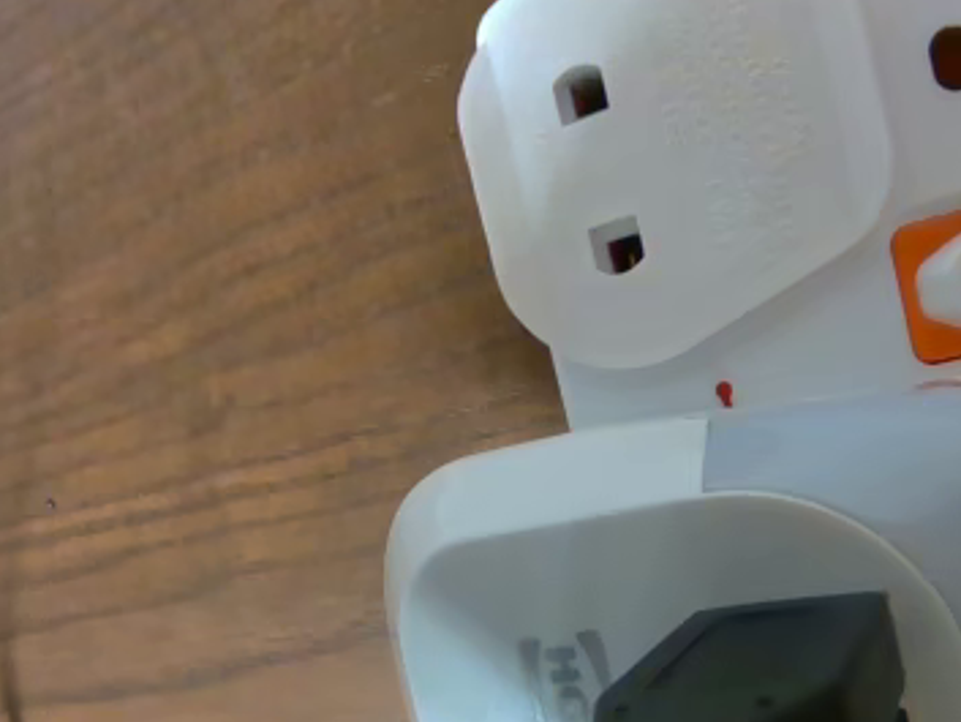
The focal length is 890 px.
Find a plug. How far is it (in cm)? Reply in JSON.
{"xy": [673, 134], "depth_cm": 9.9}
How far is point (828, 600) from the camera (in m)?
0.069
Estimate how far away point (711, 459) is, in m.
0.077
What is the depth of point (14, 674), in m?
0.200
